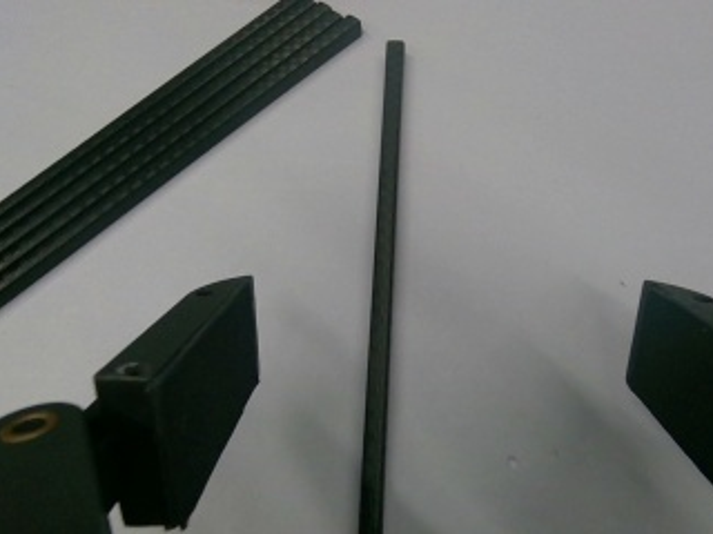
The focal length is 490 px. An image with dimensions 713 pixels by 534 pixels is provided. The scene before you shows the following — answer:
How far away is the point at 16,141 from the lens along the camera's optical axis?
164mm

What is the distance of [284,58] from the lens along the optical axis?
16.5 centimetres

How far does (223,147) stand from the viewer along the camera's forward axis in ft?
0.510

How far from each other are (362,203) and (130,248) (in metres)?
0.066

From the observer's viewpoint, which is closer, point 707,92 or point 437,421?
point 437,421

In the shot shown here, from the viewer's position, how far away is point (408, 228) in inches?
5.32

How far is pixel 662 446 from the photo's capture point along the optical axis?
0.338 ft

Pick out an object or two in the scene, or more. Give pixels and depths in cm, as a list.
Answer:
- rod [384, 279]: 12.6 cm

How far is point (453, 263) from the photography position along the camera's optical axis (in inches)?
5.07

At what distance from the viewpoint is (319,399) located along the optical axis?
11.6 cm

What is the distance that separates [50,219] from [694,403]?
0.161 metres

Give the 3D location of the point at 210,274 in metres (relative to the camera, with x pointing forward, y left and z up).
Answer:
(0.135, 0.039, -0.002)

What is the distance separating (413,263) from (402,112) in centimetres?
5.5

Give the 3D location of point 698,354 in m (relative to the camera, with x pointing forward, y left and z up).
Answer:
(0.070, -0.052, -0.013)

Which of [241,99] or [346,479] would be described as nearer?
[346,479]

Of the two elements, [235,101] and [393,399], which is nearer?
[393,399]

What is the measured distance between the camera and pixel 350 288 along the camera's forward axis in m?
0.129

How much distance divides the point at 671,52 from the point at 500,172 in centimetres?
8.2
